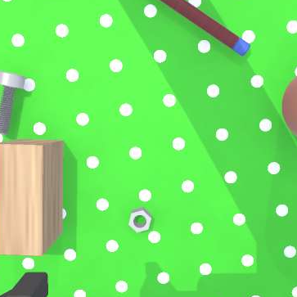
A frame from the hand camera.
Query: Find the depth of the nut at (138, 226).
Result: 0.233 m.
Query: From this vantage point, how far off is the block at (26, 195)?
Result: 0.197 m.
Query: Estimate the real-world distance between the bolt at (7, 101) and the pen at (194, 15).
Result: 0.153 m.
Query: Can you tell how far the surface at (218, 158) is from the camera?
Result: 0.229 m.
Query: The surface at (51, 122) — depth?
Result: 0.232 m.
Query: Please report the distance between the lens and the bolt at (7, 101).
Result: 0.219 m.
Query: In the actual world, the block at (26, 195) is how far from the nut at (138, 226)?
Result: 0.087 m.
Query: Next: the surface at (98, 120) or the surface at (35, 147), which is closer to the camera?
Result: The surface at (35, 147).
